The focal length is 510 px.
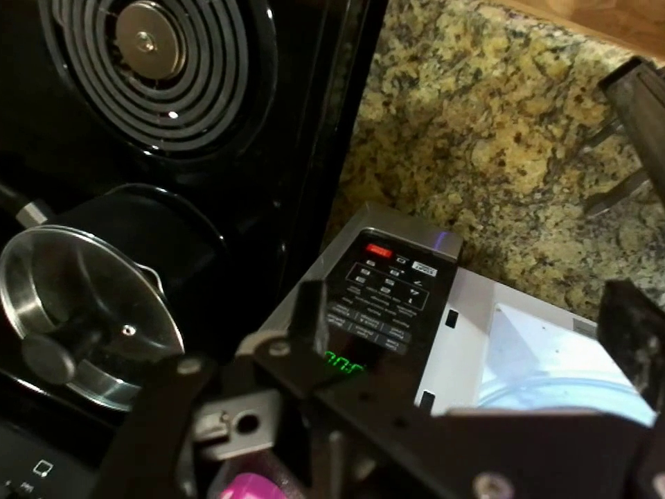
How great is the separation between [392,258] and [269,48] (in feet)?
0.642

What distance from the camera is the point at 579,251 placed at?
17.98 inches

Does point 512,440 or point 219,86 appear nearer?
point 512,440

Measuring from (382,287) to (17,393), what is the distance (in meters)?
0.463

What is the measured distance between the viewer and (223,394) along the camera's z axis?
11.1 cm

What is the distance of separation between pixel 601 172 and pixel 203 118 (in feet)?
1.150

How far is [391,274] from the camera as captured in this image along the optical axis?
0.389 m

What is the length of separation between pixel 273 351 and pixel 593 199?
1.317ft

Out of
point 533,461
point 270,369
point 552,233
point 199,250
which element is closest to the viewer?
point 533,461

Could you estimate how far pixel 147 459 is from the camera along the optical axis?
0.085m

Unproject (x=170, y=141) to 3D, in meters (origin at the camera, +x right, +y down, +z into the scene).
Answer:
(-0.149, -0.100, 0.485)

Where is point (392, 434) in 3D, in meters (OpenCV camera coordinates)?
(0.010, 0.030, 0.082)

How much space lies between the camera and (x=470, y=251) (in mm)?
497

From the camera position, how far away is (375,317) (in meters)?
0.345

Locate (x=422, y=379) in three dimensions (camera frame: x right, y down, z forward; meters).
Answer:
(0.062, 0.089, 0.343)

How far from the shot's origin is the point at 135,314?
0.457 meters

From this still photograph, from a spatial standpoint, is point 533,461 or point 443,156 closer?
point 533,461

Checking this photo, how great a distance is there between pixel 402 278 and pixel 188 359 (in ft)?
0.959

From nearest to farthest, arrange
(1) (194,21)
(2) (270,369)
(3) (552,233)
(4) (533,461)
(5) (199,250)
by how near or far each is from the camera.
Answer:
(4) (533,461) < (2) (270,369) < (1) (194,21) < (3) (552,233) < (5) (199,250)

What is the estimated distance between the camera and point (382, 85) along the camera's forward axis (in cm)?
45.6

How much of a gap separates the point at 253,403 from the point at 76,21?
0.463 metres

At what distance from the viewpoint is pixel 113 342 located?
0.486 m

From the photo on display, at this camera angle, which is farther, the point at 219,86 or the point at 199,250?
the point at 199,250
